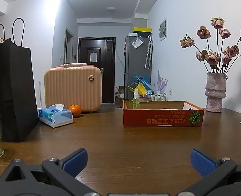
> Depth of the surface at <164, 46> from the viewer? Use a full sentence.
The surface at <164, 46> is at a depth of 2530 mm.
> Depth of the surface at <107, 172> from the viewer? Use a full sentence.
The surface at <107, 172> is at a depth of 312 mm.
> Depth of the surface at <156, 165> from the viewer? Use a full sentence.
The surface at <156, 165> is at a depth of 335 mm.
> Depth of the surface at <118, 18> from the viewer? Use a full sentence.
The surface at <118, 18> is at a depth of 4581 mm.
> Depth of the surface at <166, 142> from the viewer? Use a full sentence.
The surface at <166, 142> is at a depth of 460 mm.
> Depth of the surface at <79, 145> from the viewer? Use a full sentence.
The surface at <79, 145> is at a depth of 447 mm.
